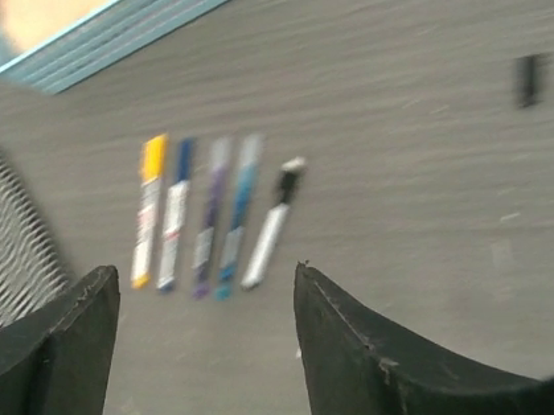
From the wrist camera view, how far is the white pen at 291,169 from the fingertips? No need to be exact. 28 cm
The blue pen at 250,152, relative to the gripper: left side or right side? Right
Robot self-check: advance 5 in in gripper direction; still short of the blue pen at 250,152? Yes
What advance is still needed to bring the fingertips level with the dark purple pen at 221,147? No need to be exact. 26 cm
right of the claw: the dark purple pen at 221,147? Yes
